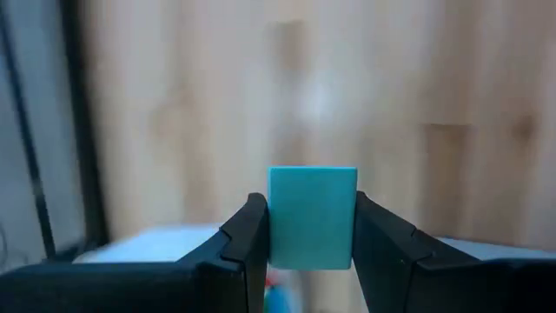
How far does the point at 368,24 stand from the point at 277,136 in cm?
11.6

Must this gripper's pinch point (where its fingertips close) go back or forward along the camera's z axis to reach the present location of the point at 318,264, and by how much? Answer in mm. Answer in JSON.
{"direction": "back", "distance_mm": 17}

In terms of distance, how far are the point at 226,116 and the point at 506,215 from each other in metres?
0.248

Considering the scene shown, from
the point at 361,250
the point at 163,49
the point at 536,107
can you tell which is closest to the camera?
the point at 361,250

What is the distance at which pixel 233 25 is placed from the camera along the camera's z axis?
0.798ft

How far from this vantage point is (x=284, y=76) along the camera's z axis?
0.242 meters

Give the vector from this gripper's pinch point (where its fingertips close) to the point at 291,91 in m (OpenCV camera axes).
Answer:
(-0.001, -0.078, 0.133)

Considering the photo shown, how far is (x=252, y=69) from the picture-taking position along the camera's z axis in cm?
24.7

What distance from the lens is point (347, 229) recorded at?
90 millimetres

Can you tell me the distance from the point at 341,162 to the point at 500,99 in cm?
12.6

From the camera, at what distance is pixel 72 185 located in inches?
12.12

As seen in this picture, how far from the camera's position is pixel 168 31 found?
0.258 metres

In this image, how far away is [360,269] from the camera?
0.089 metres

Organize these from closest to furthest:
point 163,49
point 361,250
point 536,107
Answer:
point 361,250 → point 536,107 → point 163,49

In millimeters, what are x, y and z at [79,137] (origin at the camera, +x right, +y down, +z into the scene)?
(-218, -24, 302)

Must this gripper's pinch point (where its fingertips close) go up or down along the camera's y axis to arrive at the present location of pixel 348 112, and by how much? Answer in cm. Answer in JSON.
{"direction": "up", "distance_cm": 5.8}

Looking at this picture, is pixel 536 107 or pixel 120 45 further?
pixel 120 45

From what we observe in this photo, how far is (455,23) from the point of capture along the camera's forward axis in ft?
0.673

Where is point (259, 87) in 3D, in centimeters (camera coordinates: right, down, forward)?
(-1.9, -6.4, 24.8)

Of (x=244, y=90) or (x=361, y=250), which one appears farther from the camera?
(x=244, y=90)

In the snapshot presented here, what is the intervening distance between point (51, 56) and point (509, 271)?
0.377 m

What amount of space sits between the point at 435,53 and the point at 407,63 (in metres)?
0.020

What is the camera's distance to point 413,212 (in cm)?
23.8

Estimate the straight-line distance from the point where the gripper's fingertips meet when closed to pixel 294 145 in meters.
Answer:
0.145

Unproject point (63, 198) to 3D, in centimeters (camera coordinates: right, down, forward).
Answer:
(-24.4, 4.4, 31.4)

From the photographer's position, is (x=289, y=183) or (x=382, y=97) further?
(x=382, y=97)

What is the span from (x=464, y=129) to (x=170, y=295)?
0.798 feet
